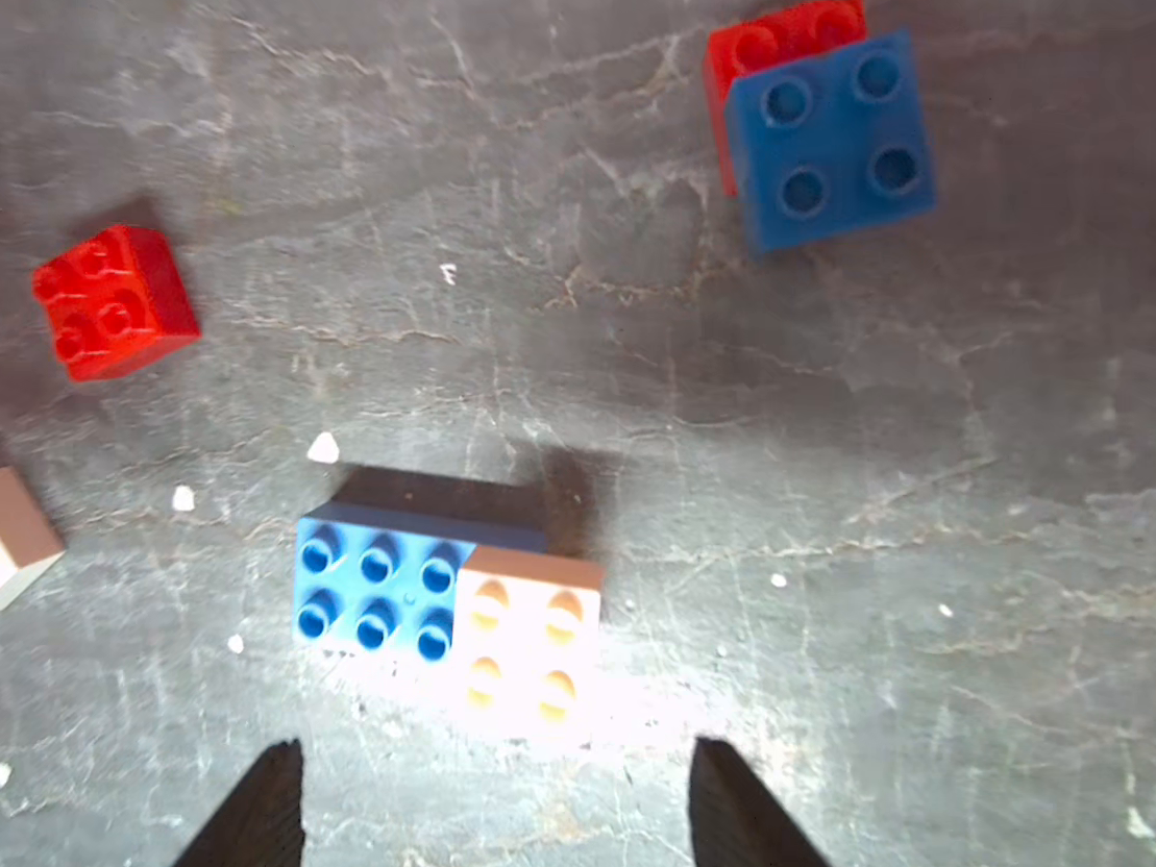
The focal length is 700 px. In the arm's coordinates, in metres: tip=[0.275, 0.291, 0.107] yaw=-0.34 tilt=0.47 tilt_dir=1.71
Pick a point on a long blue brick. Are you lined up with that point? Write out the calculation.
Long blue brick: at (374, 601)
Going straight down, the gripper lands at: (552, 631)
Gap right in the image ≈ -0.049 m
Gap up in the image ≈ -0.003 m
Image right, in the arm's axes = (cos(yaw), sin(yaw)) = (cos(-0.34), sin(-0.34)) = (0.943, -0.333)
Image up, in the arm's axes = (-sin(yaw), cos(yaw)) = (0.333, 0.943)
Move = gap right · image right + gap up · image up = -0.049 · (0.943, -0.333) + (-0.003) · (0.333, 0.943) = (-0.047, 0.013) m
Target = tip + move = (0.275, 0.291) + (-0.047, 0.013) = (0.228, 0.304) m
Distance to move = √((-0.047)² + 0.013²) = 0.049 m
Lined up (within 0.02 m)? 0.049 ≥ 0.02, so no
